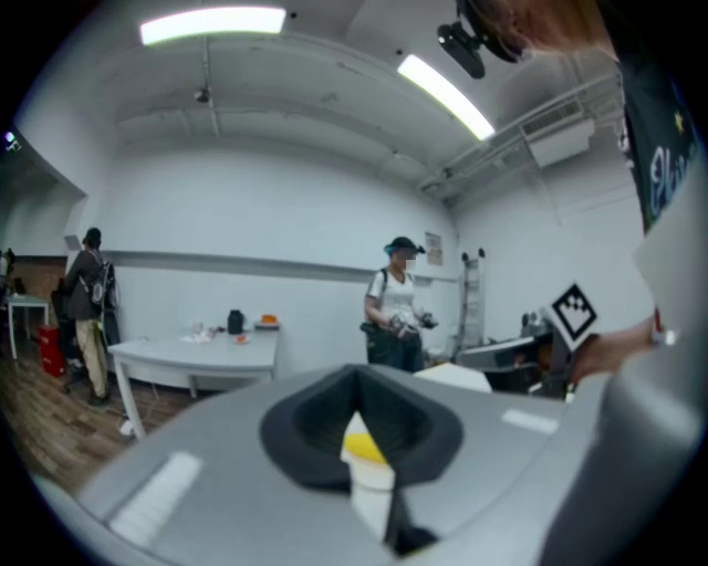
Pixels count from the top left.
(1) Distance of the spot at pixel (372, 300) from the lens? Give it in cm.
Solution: around 117.7 cm
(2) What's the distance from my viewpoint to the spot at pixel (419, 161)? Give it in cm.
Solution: around 207.4 cm
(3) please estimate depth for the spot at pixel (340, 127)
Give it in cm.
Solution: around 154.2 cm
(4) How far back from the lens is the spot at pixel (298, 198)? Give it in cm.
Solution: around 174.7 cm
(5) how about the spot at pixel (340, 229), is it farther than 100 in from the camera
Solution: no
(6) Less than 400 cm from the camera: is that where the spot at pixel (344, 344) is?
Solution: yes
